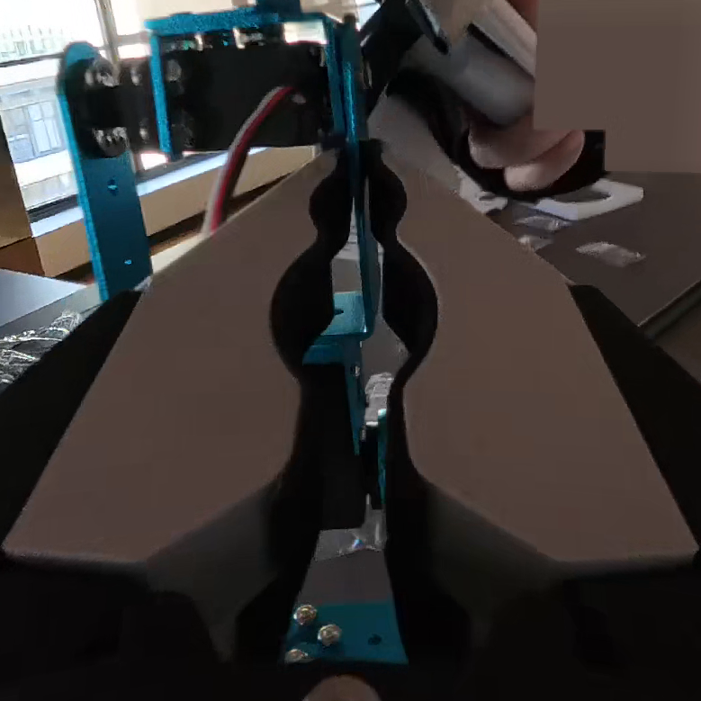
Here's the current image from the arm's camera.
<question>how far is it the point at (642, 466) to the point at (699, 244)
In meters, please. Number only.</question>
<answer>0.770</answer>
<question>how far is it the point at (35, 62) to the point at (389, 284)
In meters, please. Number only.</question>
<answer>4.408</answer>
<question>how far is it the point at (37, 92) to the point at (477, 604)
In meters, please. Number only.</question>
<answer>4.461</answer>
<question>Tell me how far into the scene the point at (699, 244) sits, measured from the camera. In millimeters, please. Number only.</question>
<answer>754</answer>
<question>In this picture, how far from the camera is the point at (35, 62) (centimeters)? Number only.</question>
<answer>382.1</answer>
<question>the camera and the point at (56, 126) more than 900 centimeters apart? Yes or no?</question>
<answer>No.</answer>
